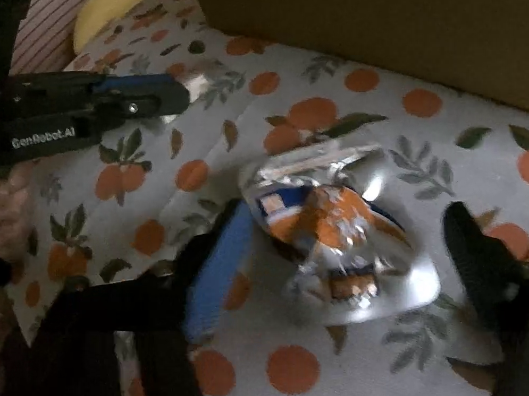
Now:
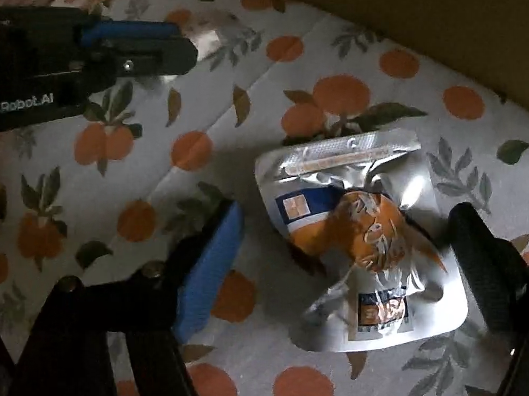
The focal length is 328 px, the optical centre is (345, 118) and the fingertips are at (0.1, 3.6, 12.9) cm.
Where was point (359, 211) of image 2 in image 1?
[323, 200]
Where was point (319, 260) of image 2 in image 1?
[293, 246]
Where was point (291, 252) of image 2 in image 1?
[274, 244]
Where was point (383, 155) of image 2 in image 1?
[348, 156]
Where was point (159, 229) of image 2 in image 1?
[168, 241]
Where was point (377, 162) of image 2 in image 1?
[343, 162]
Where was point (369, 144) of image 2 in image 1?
[334, 148]
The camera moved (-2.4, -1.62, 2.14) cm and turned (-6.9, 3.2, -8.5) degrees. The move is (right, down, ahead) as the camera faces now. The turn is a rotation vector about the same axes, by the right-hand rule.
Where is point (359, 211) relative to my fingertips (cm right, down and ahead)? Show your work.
Match in image 1: (323, 200)
Lens distortion: small
With the camera's turn undone = (323, 200) rotated by (6.9, -3.2, 8.5) degrees = (296, 154)
Shift in x = 296 - 359 = -63 px
Pixels from centre = 296 - 345 = -49 px
Depth = (focal length × move right - pixels from centre × move ahead) / shift = (328 × (-2.4) - (-49) × 2.14) / (-63) = (-787.2 - (-104.86)) / (-63) = -682.34 / (-63) = 10.8 cm
Right of the camera = (x - centre x) × depth / focal length = (359 - 345) × 10.8 / 328 = 0.5 cm
Down from the camera = (y - centre y) × depth / focal length = (211 - 118) × 10.8 / 328 = 3.1 cm
From the fingertips = (right, down, depth) - fingertips = (0.5, 3.1, 10.8) - (0.1, 3.6, 12.9) = (0.4, -0.5, -2.1) cm
If I closed now, would that point be between the fingertips? maybe
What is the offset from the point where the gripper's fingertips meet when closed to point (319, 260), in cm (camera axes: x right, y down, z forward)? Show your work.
Match in image 1: (293, 246)
Lens distortion: small
With the camera's turn undone = (293, 246) rotated by (6.9, -3.2, 8.5) degrees = (261, 194)
Shift in y = 194 - 260 = -66 px
Pixels from centre = 194 - 118 = 76 px
Depth = (focal length × move down - pixels from centre × move ahead) / shift = (328 × (-1.62) - 76 × 2.14) / (-66) = (-531.36 - 162.64) / (-66) = -694 / (-66) = 10.5 cm
Right of the camera ≈ -0.9 cm
Down from the camera ≈ 4.9 cm
From the fingertips = (right, down, depth) - fingertips = (-0.9, 4.9, 10.5) - (0.1, 3.6, 12.9) = (-1.0, 1.3, -2.4) cm
If I closed now, would that point be between the fingertips? maybe
